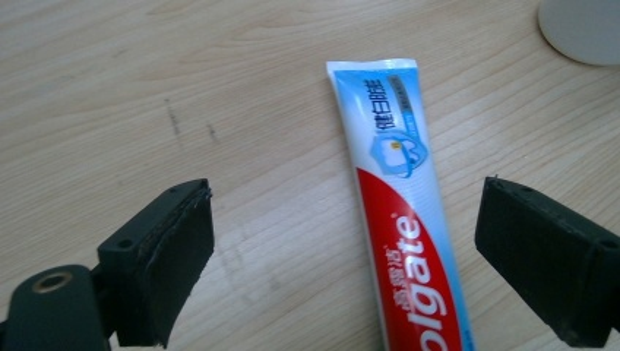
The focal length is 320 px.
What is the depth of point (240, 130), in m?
0.201
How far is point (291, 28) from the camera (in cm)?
22.7
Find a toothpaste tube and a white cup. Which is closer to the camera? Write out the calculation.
Toothpaste tube: at (424, 322), depth ≈ 14.1 cm
White cup: at (579, 22), depth ≈ 18.6 cm
Depths: 14.1 < 18.6
Closer: toothpaste tube
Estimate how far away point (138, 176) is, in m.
0.194
